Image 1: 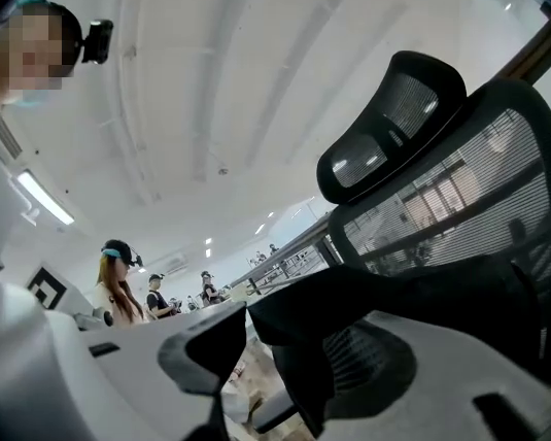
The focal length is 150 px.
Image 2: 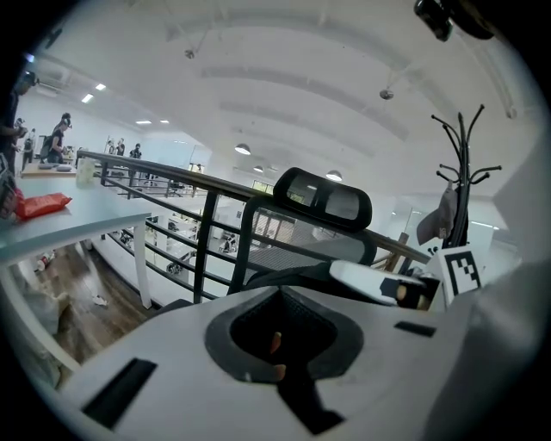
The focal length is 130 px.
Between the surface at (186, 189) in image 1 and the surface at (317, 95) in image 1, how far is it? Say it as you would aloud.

Three hundred sixty-six centimetres

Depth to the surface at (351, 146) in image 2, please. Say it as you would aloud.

Three hundred forty-one centimetres

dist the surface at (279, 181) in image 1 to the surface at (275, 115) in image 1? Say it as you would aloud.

Two hundred sixteen centimetres

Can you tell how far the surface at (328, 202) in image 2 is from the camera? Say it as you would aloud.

Forty-five centimetres

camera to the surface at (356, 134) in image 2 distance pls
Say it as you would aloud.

Two hundred ninety centimetres

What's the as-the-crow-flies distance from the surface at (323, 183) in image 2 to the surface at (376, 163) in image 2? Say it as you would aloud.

Four hundred sixty centimetres

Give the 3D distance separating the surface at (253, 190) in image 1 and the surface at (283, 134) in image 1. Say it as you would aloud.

One hundred eighty-three centimetres

